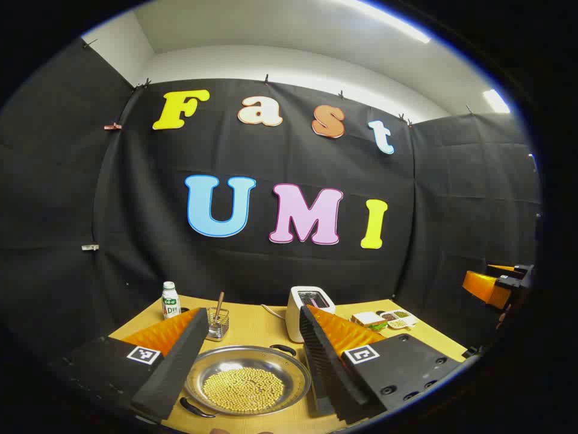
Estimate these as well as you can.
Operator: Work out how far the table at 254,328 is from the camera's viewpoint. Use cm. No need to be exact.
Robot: 60 cm
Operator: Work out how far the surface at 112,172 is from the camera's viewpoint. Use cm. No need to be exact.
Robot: 70 cm
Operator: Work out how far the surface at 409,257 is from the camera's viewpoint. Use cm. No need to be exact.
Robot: 111 cm
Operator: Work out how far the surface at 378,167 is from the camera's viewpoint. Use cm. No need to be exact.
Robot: 107 cm
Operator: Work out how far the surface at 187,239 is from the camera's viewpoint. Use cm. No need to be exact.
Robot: 82 cm
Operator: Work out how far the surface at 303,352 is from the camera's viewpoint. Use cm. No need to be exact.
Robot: 48 cm
